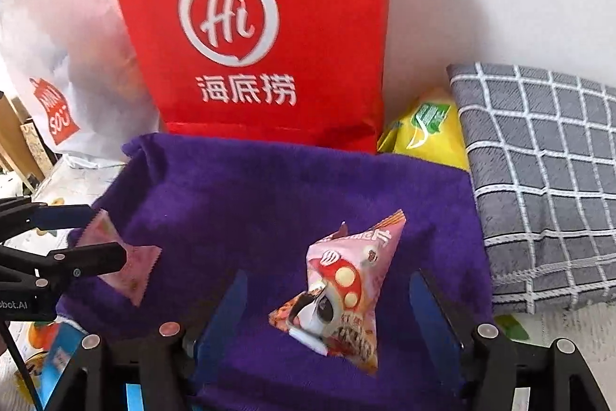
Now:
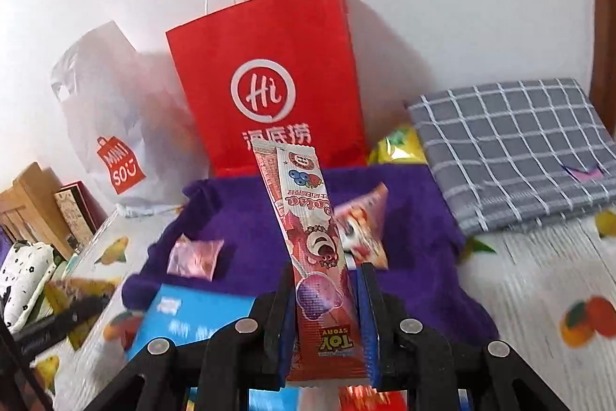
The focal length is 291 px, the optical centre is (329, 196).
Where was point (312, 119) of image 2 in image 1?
[302, 69]
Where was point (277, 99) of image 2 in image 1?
[248, 31]
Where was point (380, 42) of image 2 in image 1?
out of view
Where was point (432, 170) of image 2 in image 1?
[475, 190]
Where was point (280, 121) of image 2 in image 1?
[251, 66]
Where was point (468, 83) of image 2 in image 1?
[542, 64]
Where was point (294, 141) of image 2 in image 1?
[269, 100]
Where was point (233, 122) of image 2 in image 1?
[184, 60]
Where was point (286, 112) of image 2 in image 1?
[261, 54]
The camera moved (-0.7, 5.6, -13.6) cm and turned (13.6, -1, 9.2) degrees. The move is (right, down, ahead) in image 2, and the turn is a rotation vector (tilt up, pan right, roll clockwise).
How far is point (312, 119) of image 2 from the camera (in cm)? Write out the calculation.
Same point in image 1: (302, 69)
Lens distortion: too large to triangulate
Depth ≈ 35.3 cm
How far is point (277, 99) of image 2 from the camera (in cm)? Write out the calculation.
Same point in image 1: (248, 31)
Lens distortion: too large to triangulate
Depth ≈ 34.0 cm
